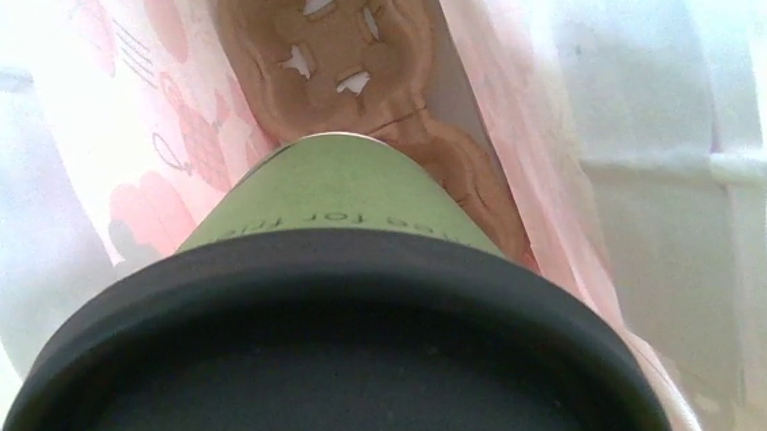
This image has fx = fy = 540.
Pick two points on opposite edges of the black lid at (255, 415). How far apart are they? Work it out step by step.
Physical size ≈ 7.6 cm
Edges: (8, 415), (664, 415)
Size in pixels = 664 − 8 = 656 px
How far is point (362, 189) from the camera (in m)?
0.09
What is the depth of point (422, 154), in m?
0.28
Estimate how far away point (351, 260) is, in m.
0.06
